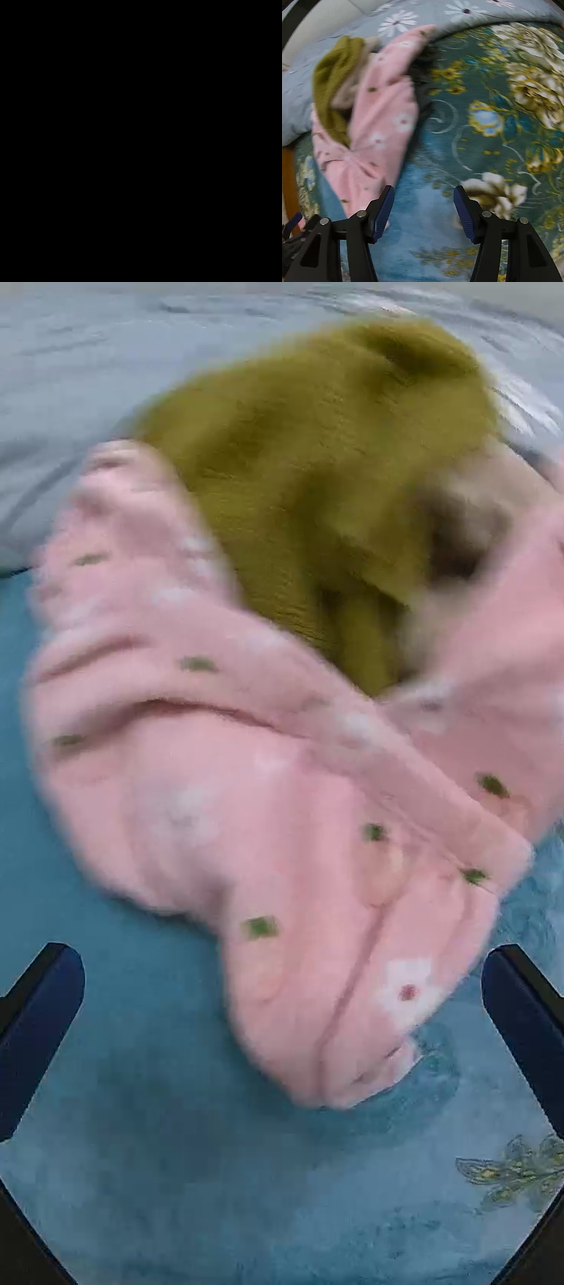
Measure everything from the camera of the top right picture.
Question: What's the 3D distance the point at <490, 136> to the point at <331, 134>?
Answer: 385 millimetres

Question: Let me know the depth of the point at <517, 83>.
Answer: 245 millimetres

Question: Estimate the camera's range to the green knit seen at <333, 82>.
Answer: 228 millimetres

